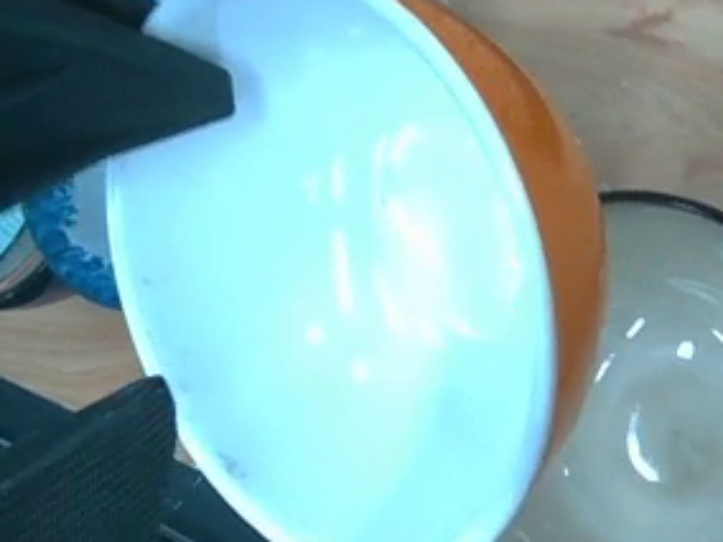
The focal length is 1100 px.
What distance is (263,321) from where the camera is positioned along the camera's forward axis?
0.768 ft

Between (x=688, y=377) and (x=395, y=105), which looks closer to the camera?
(x=395, y=105)

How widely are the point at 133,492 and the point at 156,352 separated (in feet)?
0.309

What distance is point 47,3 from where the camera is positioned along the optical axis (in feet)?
0.643

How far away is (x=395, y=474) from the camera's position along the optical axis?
0.210 metres

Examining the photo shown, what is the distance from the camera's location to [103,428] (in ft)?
0.434

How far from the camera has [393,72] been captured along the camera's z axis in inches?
8.26

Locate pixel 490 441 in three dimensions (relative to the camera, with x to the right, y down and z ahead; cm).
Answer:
(2.3, 3.0, 19.2)

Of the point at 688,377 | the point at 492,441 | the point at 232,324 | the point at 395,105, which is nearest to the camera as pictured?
the point at 492,441

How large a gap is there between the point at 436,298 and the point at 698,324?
12.6cm

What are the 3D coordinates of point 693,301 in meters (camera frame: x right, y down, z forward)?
(0.097, 0.009, 0.307)

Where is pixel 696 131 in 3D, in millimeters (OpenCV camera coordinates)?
(110, -46, 347)

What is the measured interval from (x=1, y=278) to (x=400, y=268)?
0.819 feet

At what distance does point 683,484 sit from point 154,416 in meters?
0.215

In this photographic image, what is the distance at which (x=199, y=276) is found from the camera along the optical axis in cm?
23.5

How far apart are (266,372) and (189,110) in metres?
0.055

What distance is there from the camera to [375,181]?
222 mm

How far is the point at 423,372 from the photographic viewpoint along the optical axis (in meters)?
0.217

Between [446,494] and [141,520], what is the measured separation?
6.7 centimetres

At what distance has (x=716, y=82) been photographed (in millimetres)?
344

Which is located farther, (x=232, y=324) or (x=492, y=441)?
(x=232, y=324)

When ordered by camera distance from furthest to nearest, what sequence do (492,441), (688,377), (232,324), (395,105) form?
(688,377) > (232,324) > (395,105) > (492,441)
